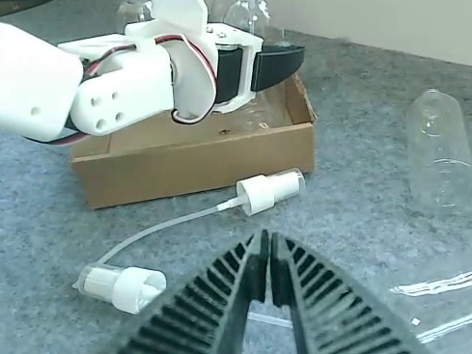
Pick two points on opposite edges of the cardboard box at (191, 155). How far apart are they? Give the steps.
Physical size ≈ 15.2 cm
Edge pixels: (84, 187), (314, 120)
Apparent size = sqrt((314 - 84)^2 + (187 - 120)^2) = 240 px
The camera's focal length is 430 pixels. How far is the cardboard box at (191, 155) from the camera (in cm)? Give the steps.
Depth = focal length * physical size / apparent size = 430 * 15.2 / 240 = 27.2 cm
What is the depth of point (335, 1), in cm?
46.5
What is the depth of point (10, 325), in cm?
22.1
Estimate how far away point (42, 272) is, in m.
0.248
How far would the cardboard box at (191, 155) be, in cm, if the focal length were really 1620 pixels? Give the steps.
Depth = focal length * physical size / apparent size = 1620 * 15.2 / 240 = 102.6 cm
